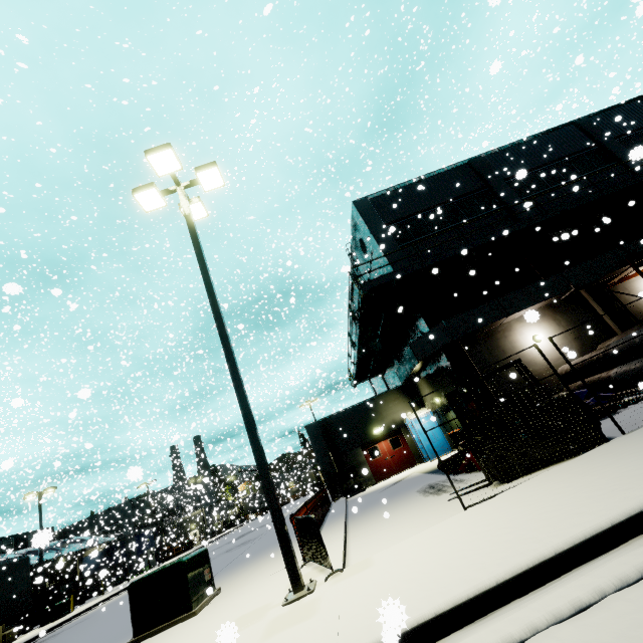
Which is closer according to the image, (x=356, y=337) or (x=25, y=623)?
(x=356, y=337)

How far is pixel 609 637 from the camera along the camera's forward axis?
2.25 m

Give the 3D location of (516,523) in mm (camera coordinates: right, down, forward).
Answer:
(2493, 2583, 4102)

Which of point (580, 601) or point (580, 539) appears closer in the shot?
point (580, 601)

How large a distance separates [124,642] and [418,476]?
1168 cm

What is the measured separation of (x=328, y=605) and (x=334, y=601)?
0.30ft

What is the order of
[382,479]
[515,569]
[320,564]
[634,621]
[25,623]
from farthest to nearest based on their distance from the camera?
[25,623] → [382,479] → [320,564] → [515,569] → [634,621]

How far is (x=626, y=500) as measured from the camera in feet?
10.9

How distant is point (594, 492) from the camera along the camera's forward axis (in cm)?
400

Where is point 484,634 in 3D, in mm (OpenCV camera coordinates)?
(1363, 2612, 2684)

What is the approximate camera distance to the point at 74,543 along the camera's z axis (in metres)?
44.2

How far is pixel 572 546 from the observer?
308 centimetres

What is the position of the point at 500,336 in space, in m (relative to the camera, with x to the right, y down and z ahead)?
(8.81, 0.72, 15.79)

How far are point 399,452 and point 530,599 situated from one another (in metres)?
19.8

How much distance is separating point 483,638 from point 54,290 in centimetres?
593

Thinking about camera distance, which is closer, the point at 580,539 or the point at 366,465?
the point at 580,539

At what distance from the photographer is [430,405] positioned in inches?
829

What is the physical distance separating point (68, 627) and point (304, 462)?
6125 centimetres

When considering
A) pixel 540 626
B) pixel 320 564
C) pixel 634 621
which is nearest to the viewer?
pixel 634 621

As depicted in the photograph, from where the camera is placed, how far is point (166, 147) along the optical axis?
809 cm

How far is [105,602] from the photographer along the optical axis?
2473cm

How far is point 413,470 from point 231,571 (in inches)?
451

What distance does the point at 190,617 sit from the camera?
6836mm
